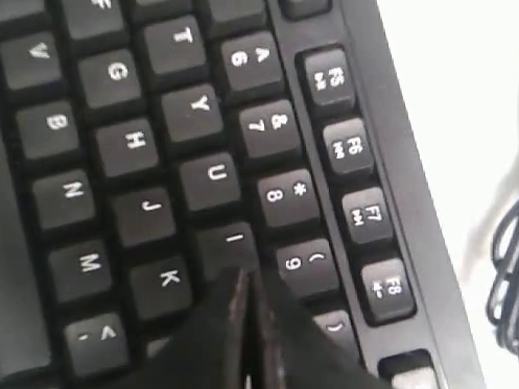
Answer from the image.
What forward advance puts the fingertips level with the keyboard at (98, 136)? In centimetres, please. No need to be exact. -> That'd be 3 centimetres.
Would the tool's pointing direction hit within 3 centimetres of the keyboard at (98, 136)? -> nope
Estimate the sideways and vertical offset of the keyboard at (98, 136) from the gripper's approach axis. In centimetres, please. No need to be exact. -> It's 4 centimetres to the left and 4 centimetres up in the gripper's frame.
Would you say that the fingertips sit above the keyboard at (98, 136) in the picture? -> Nope.
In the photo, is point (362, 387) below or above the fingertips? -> Point (362, 387) appears below the fingertips in the photo.
